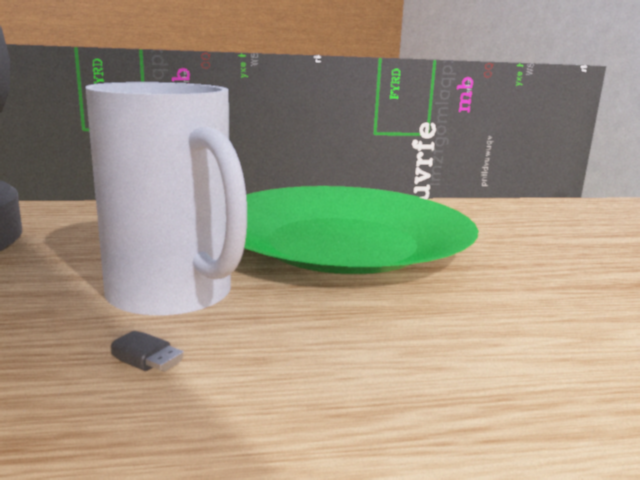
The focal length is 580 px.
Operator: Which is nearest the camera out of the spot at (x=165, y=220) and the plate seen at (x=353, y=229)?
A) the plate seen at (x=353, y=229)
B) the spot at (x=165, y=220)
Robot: B) the spot at (x=165, y=220)
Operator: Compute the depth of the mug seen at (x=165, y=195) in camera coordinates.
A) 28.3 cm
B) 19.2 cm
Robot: A) 28.3 cm
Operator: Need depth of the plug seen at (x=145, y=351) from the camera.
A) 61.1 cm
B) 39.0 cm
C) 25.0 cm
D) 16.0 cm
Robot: C) 25.0 cm
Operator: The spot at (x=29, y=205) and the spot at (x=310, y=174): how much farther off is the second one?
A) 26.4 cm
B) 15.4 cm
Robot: A) 26.4 cm
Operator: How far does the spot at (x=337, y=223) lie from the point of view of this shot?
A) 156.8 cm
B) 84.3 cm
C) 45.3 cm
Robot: C) 45.3 cm
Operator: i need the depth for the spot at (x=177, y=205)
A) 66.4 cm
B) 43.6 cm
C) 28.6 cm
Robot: C) 28.6 cm
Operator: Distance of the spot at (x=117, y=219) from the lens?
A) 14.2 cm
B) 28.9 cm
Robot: B) 28.9 cm
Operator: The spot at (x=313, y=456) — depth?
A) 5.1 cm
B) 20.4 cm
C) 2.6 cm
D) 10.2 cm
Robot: B) 20.4 cm
